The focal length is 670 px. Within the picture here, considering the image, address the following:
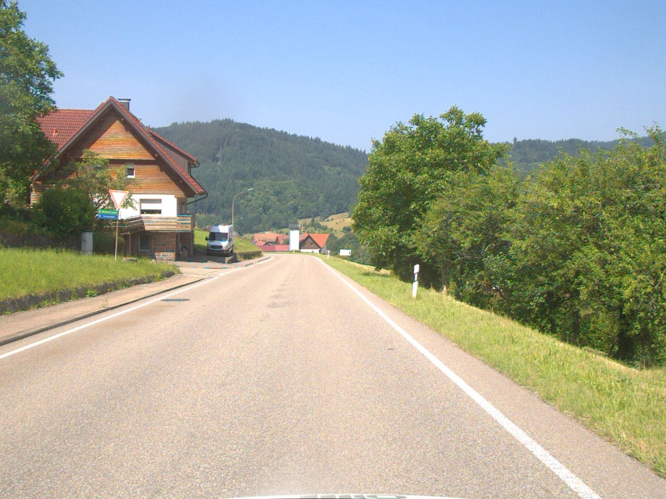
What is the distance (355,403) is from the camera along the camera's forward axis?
6.55 metres

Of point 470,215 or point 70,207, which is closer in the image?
point 470,215

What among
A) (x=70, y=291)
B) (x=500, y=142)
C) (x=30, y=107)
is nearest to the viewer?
(x=70, y=291)

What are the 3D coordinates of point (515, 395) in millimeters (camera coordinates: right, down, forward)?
(1904, 1450, 7071)

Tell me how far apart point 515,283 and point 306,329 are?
41.8ft

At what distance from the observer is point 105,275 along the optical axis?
21.3 metres

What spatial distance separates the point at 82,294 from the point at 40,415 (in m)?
13.3

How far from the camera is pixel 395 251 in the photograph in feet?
121

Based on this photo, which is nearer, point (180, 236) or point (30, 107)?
point (30, 107)

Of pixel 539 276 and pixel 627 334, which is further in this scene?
pixel 539 276

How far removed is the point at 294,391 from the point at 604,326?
662 inches

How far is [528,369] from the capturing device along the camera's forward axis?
27.0ft

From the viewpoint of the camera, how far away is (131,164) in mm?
51442

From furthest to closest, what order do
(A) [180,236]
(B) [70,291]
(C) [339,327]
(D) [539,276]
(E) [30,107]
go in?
(A) [180,236] → (E) [30,107] → (D) [539,276] → (B) [70,291] → (C) [339,327]

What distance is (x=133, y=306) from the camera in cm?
1708

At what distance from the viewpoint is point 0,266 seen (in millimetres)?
15908

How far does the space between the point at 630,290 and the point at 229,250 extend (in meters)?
49.6

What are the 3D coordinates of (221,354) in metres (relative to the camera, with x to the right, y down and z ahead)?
(-1.57, 1.40, 9.43)

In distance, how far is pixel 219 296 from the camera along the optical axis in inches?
793

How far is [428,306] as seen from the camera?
16.1 metres

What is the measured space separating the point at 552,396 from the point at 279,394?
283 cm

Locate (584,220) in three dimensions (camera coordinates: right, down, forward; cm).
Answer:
(624, -69, 1683)

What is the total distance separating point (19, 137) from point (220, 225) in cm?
3340
